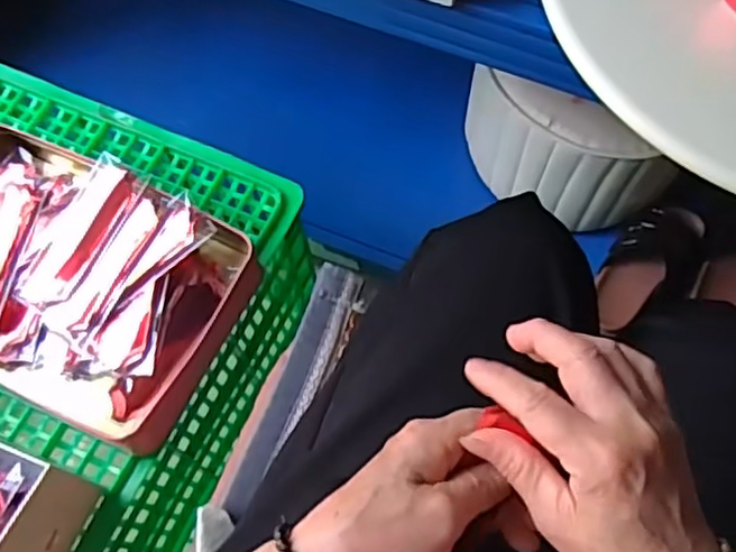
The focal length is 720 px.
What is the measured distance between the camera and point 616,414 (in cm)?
31.1

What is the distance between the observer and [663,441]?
1.016 ft

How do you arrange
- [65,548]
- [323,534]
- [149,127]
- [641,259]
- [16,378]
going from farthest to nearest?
[641,259]
[149,127]
[16,378]
[65,548]
[323,534]

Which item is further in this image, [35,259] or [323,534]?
[35,259]

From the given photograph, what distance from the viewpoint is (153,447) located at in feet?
2.035

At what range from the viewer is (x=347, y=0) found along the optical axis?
1.923 feet

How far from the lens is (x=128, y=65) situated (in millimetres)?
1100

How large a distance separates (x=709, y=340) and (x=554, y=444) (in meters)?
0.290

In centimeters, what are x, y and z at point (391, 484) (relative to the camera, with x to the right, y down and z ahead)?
(1.1, 8.9, 31.8)

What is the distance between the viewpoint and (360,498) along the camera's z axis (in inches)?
12.47

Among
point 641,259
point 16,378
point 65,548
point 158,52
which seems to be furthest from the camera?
point 158,52

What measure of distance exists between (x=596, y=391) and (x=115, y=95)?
38.53 inches

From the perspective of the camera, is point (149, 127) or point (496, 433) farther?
point (149, 127)

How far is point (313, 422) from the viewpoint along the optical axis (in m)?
0.506

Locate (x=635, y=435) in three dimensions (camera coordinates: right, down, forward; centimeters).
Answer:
(11.3, 6.6, 30.2)

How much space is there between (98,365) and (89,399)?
0.112ft

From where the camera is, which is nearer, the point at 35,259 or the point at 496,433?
the point at 496,433

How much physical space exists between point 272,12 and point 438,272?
69.1cm

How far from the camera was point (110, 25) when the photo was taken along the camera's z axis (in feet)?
3.592

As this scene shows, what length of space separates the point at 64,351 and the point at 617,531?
19.65 inches

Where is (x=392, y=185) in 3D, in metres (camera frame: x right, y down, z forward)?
(0.040, -0.141, 1.108)

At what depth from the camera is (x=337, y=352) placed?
1.870ft

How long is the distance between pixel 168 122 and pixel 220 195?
43.4cm
